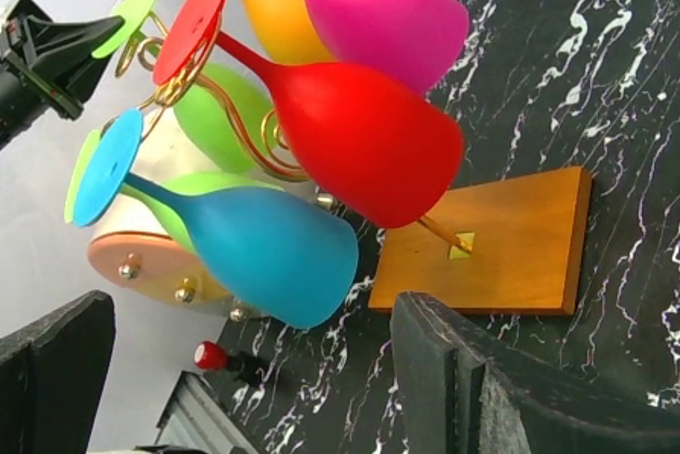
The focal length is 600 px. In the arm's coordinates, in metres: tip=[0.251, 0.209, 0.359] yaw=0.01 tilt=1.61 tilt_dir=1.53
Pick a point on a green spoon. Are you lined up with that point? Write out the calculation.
Green spoon: pixel (200, 115)
Spot straight below the gripper: below the picture
Error right in the picture ≈ -0.187 m
Error up in the picture ≈ 0.347 m
Picture right, in the arm's axes = (cos(yaw), sin(yaw)) = (cos(0.01), sin(0.01)) = (1.000, 0.010)
Picture up, in the arm's axes = (-sin(yaw), cos(yaw)) = (-0.010, 1.000)
Move = error right * picture right + error up * picture up = -0.187 * (1.000, 0.010) + 0.347 * (-0.010, 1.000) = (-0.190, 0.345) m
New position = tip + move = (0.251, 0.209) + (-0.190, 0.345) = (0.061, 0.554) m
Length of the move = sqrt((-0.190)^2 + 0.345^2) = 0.394 m
Lined up (within 0.02 m)? 0.394 >= 0.02, so no
